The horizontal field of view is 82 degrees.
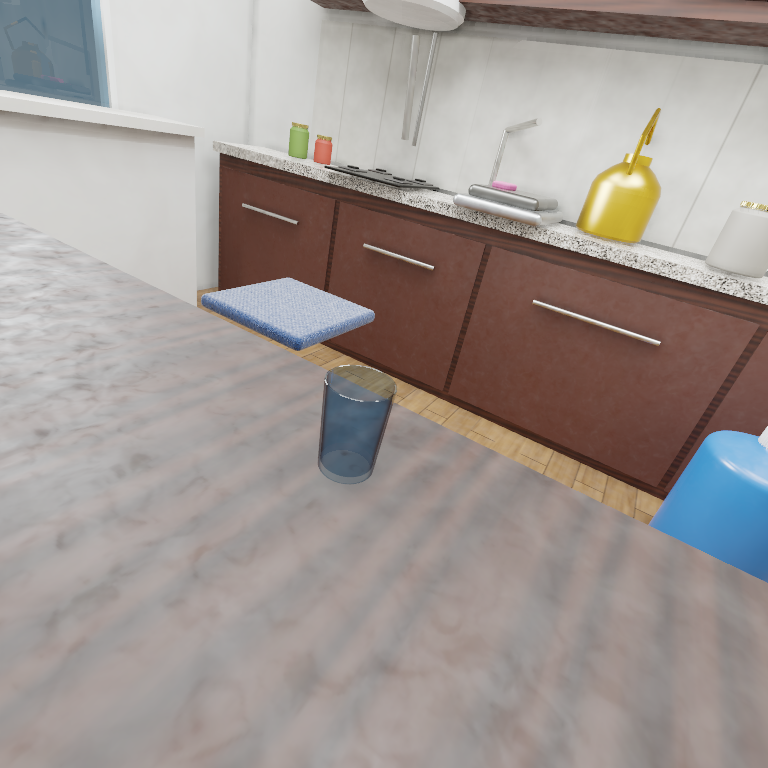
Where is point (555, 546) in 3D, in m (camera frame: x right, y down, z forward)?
(0.160, 0.152, 0.414)

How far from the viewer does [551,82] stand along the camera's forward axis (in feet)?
6.12

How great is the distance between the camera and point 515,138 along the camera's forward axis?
6.572 feet

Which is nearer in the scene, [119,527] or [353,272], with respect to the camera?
[119,527]

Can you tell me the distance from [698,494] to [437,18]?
6.729ft

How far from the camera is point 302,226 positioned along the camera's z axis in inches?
92.04

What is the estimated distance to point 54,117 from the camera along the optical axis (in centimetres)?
163.4

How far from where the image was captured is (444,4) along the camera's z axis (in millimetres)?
1704

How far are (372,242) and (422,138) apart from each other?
59.6cm

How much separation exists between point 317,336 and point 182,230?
1.30 meters

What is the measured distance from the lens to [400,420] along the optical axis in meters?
0.55

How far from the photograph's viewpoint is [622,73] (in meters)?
1.74

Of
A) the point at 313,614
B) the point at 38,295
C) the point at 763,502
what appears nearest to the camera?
the point at 313,614

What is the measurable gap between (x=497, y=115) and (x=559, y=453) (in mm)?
1559

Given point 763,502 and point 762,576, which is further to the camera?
point 762,576

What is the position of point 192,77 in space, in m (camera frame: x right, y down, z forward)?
(-1.010, -1.617, 2.341)

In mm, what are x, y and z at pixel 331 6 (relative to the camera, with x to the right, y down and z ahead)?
(-261, -1876, 2205)

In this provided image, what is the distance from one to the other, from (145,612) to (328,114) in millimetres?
2695

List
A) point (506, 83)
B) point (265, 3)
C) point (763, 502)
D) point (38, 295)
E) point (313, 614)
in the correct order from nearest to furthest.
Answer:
point (313, 614) < point (38, 295) < point (763, 502) < point (506, 83) < point (265, 3)

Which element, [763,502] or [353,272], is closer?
[763,502]

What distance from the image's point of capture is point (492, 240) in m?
1.87

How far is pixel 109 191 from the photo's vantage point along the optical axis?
1893 millimetres

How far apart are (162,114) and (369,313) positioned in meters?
1.67
